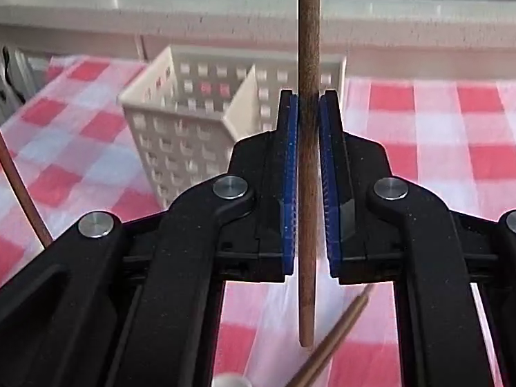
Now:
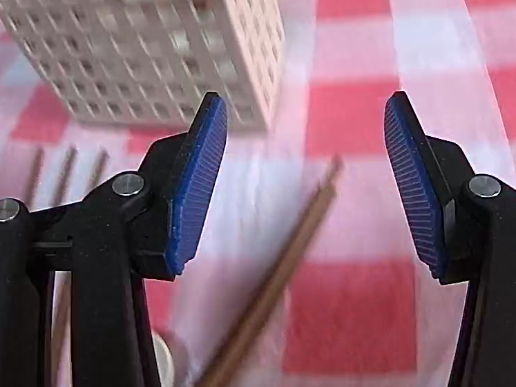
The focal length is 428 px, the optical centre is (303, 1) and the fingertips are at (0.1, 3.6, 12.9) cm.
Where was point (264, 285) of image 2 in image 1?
[316, 353]
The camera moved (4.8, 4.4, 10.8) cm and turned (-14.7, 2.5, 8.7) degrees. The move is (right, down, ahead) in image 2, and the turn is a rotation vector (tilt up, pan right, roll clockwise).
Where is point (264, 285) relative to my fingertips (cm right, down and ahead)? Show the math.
Match in image 1: (316, 353)
Lens distortion: too large to triangulate
Estimated depth ≈ 16.5 cm
Right of the camera ≈ -1.8 cm
Down from the camera ≈ 13.1 cm
Offset = (right, down, depth) - fingertips = (-1.8, 13.1, 16.5) - (0.1, 3.6, 12.9) = (-1.9, 9.5, 3.6) cm
Between the fingers? no
